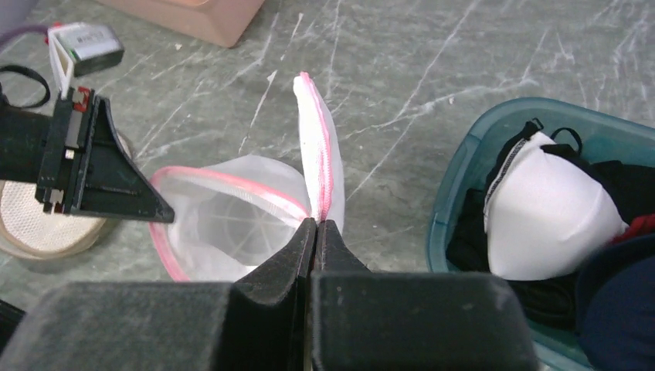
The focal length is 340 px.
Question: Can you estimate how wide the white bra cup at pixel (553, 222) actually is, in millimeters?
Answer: ~123 mm

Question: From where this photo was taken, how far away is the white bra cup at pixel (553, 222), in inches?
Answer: ~11.9 in

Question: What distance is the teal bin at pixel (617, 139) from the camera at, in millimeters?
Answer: ~345 mm

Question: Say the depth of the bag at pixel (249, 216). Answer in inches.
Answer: ~14.0 in

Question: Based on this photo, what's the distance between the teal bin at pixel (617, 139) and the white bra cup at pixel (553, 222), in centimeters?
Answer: ~13.3 cm

